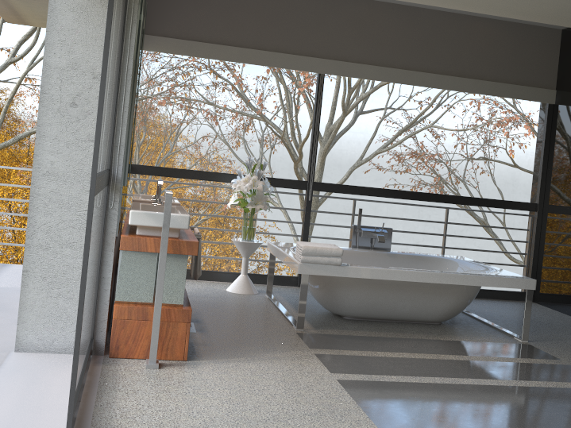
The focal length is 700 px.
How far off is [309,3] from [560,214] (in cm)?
341

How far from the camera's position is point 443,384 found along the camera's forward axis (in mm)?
4246

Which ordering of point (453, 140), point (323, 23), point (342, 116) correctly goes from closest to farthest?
1. point (323, 23)
2. point (453, 140)
3. point (342, 116)

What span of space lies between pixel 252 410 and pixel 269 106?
5728 millimetres

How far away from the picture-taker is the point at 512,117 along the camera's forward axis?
18974 mm

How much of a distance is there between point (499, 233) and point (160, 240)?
648 centimetres

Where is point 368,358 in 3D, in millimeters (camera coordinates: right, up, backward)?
(542, -946, -4680)

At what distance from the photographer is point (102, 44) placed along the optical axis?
13.1 feet

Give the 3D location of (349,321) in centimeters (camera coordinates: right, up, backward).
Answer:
(52, -87, -577)

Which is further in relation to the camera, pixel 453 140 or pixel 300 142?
pixel 300 142

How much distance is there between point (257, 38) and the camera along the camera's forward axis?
6.91m

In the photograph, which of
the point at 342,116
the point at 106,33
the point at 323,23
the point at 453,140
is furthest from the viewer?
the point at 342,116

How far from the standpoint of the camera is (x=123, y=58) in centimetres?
403

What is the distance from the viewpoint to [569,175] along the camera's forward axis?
7.25 m

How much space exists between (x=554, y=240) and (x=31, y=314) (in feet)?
18.0

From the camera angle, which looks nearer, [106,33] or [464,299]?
[106,33]

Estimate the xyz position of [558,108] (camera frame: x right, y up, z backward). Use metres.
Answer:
(2.95, 1.14, -7.52)

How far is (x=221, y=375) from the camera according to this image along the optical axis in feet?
13.1

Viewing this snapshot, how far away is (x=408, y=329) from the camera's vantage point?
5690mm

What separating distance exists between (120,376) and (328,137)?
16.7m

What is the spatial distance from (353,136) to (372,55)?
181 cm

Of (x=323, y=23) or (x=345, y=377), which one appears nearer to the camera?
(x=345, y=377)

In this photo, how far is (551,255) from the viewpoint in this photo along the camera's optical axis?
7.48 metres
